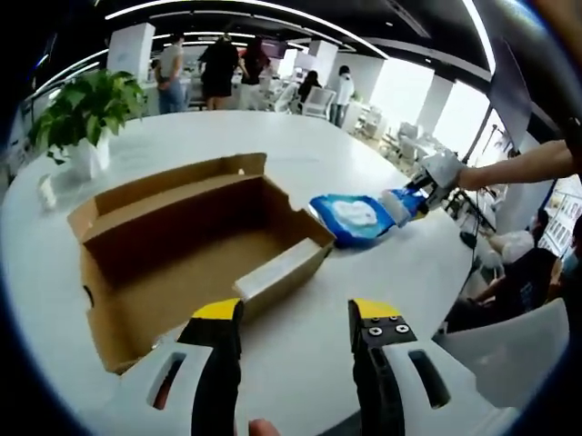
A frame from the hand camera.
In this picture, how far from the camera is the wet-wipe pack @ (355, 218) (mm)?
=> Roughly 355 mm.
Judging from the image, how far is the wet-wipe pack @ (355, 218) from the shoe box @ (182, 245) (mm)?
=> Around 304 mm.
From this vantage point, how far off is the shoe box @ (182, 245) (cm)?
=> Looks like 24.8 cm.
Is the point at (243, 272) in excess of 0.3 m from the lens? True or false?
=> false
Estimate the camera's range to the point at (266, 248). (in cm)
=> Depth: 29.7 cm.
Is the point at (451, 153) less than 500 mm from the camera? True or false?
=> true
